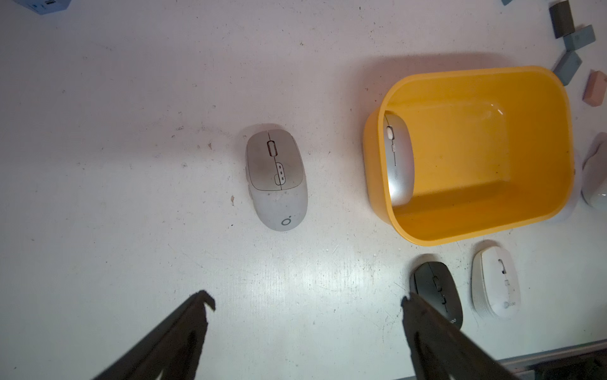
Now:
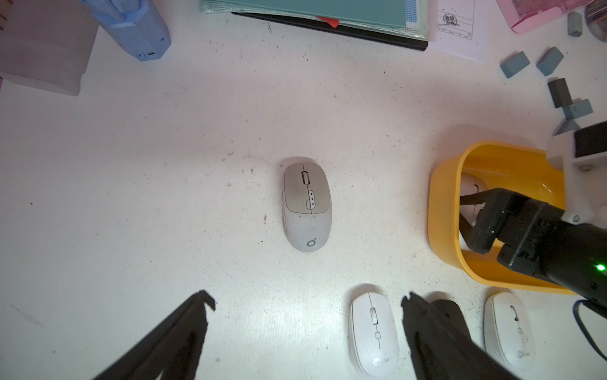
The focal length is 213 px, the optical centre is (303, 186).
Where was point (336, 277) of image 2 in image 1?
[318, 253]
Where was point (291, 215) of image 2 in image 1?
[259, 193]
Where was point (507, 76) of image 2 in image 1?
[504, 4]
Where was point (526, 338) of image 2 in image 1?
[512, 289]
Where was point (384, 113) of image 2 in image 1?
[361, 61]
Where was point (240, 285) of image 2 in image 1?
[213, 274]
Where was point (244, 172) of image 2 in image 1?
[201, 148]
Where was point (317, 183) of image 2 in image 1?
[286, 153]
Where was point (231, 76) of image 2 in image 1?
[167, 27]
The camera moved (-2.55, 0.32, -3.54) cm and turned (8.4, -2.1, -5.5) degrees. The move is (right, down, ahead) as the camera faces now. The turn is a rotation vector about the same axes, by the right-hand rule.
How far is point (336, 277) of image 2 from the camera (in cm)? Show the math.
Same point in image 1: (318, 253)
Lens distortion: small
With the camera's turn undone = (318, 253) rotated by (-8.4, 2.1, 5.5) degrees = (319, 291)
Disparity in x = 319 - 336 = -17 px
Pixels from centre = 319 - 303 = 16 px
Depth = (focal length · move right - pixels from centre · move ahead) / disparity = (213 · (-2.55) - 16 · (-3.54)) / (-17) = (-543.15 - (-56.64)) / (-17) = -486.51 / (-17) = 28.6 cm
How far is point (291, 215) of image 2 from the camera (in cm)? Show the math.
Same point in image 1: (259, 193)
Lens distortion: small
With the camera's turn undone = (259, 193) rotated by (-8.4, 2.1, 5.5) degrees = (265, 220)
Disparity in x = 265 - 291 = -26 px
Pixels from centre = 265 - 303 = -38 px
Depth = (focal length · move right - pixels from centre · move ahead) / disparity = (213 · (-2.55) - (-38) · (-3.54)) / (-26) = (-543.15 - 134.52) / (-26) = -677.67 / (-26) = 26.1 cm
